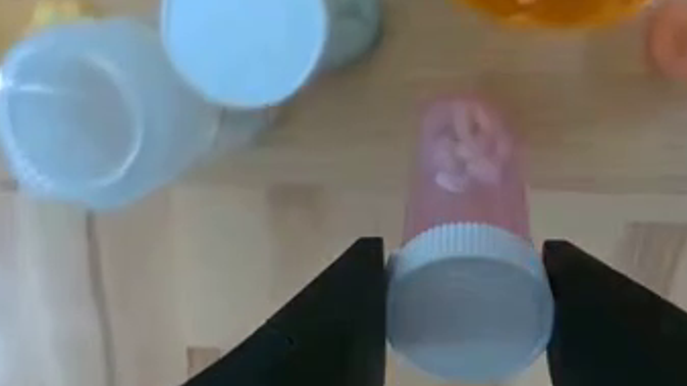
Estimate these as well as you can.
Prompt: Depth reading at the pink bottle seen at (465, 168)? Report lengths in cm.
Response: 11.3

Prompt: What distance is the spot at (149, 293) from the camera at? Report lengths in cm.
Response: 36.7

Prompt: Range to the spot at (486, 64)? Report lengths in cm.
Response: 15.2

Prompt: What distance separates the spot at (300, 325) from the camera? Report lengths in cm.
Response: 7.6

Prompt: From this vantage point, how far off is the spot at (410, 282)? Report lengths in cm.
Response: 9.3

Prompt: dist the spot at (410, 282) to the pink bottle seen at (465, 168)? Report lengths in cm.
Response: 2.9

Prompt: what is distance of the spot at (553, 184) to the camera
Report lengths in cm.
Response: 15.6

Prompt: How far into the scene is the spot at (551, 319), counting from the camera? Report lengths in cm.
Response: 9.2

